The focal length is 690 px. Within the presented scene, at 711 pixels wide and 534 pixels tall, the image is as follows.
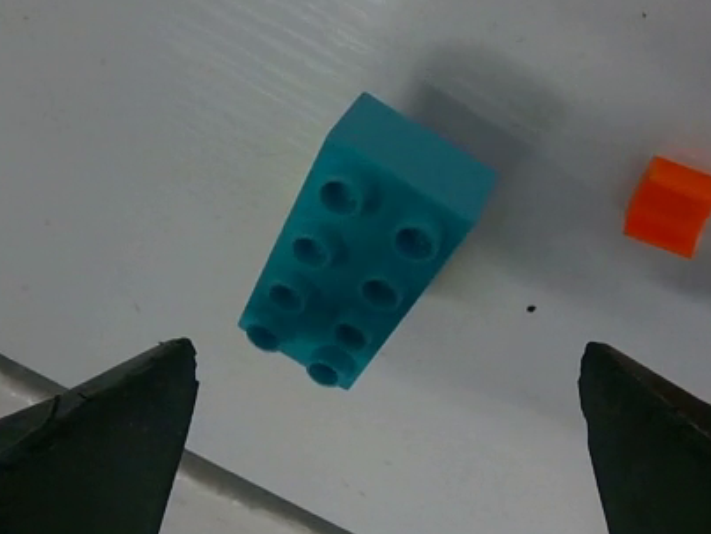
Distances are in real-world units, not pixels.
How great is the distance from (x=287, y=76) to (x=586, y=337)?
102 millimetres

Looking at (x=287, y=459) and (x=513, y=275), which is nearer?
(x=513, y=275)

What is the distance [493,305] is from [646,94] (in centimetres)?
7.1

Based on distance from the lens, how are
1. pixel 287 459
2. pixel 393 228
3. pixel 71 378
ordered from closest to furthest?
pixel 393 228 → pixel 287 459 → pixel 71 378

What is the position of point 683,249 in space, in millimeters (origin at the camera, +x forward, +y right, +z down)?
(146, 72, -4)

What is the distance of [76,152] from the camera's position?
208 millimetres

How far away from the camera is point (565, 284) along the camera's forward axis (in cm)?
17.3

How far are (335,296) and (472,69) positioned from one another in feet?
0.186

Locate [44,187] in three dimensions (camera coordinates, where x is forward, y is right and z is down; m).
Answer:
(0.224, -0.097, -0.025)

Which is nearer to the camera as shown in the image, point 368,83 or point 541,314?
point 368,83

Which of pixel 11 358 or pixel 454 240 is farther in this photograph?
pixel 11 358

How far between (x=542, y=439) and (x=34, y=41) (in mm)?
184

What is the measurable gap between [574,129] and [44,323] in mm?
217

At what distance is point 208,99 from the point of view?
0.178 metres

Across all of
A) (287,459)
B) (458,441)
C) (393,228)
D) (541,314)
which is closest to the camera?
(393,228)

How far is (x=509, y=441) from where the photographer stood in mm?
219

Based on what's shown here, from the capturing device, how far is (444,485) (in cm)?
24.8

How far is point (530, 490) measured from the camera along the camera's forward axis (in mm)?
232

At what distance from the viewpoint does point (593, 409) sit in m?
0.134

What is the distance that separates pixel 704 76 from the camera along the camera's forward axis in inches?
5.11

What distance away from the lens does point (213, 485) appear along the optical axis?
305mm

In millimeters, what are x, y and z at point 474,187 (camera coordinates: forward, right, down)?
(133, 23, -15)
